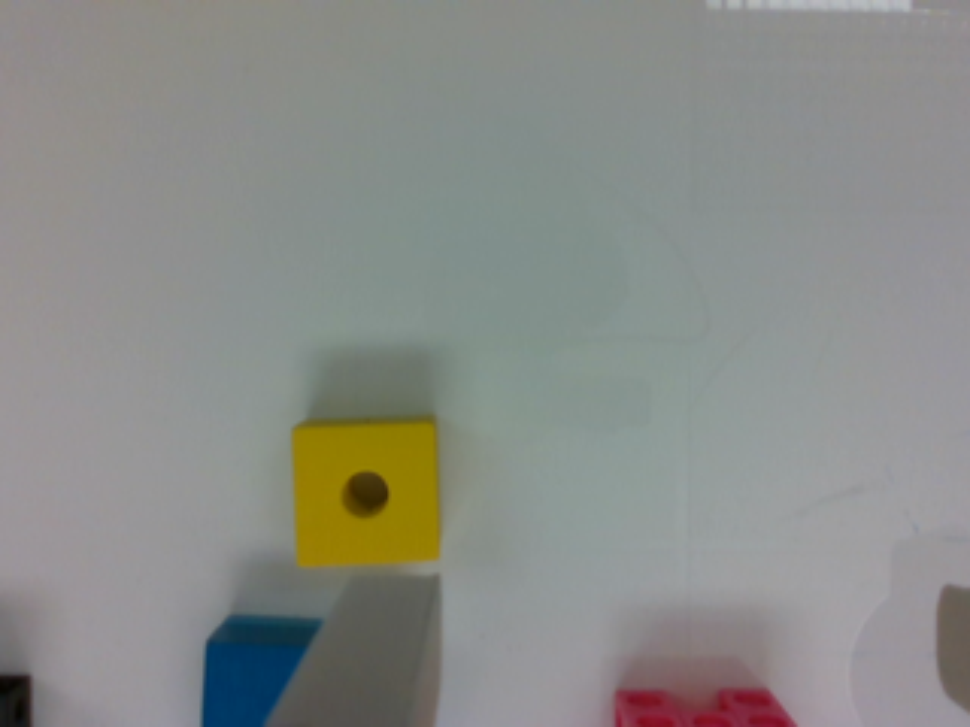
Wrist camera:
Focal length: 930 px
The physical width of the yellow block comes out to 1.9 inches.
